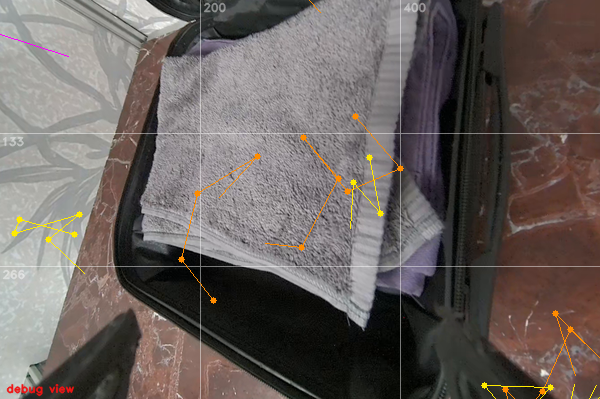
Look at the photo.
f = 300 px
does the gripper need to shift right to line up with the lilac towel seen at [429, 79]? yep
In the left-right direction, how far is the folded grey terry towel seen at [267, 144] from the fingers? 0.4 inches left
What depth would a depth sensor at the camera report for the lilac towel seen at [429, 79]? roughly 8.1 inches
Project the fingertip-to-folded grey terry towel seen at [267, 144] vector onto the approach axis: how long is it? roughly 6.9 inches
